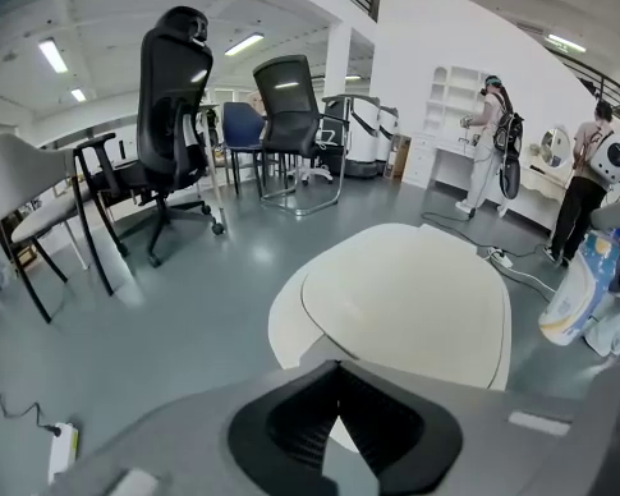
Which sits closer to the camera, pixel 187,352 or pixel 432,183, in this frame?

Pixel 187,352

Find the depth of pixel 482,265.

0.20 m

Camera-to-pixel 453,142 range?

1.86 m

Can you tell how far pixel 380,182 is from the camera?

2.52 m

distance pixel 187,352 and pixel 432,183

3.54 m

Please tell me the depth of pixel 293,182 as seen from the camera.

2.12 m

